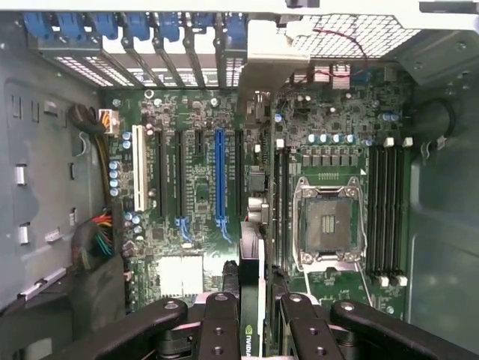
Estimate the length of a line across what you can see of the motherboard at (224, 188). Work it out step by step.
Actual span ≈ 27.2 cm
Endpoints: (111, 185), (369, 192)
Span in pixels = √((369 - 111)² + (192 - 185)²) = 258 px
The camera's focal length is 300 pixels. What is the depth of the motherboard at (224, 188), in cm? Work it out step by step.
Depth = focal length × actual span / span in pixels = 300 × 27.2 / 258 = 31.6 cm
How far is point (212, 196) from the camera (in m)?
0.312
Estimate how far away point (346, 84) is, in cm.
28.1
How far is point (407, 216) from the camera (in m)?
0.322
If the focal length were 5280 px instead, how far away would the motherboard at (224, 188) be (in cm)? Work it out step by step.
Depth = focal length × actual span / span in pixels = 5280 × 27.2 / 258 = 556.7 cm
